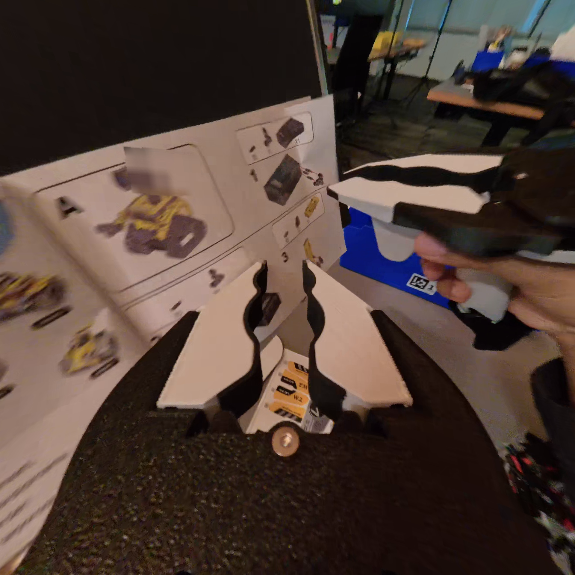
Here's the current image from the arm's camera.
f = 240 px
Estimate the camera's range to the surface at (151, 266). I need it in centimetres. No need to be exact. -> 12
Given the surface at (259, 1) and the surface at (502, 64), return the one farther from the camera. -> surface at (502, 64)
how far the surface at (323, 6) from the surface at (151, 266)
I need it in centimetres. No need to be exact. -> 599
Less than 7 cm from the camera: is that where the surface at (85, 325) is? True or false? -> false
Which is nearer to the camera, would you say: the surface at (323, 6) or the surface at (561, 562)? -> surface at (561, 562)
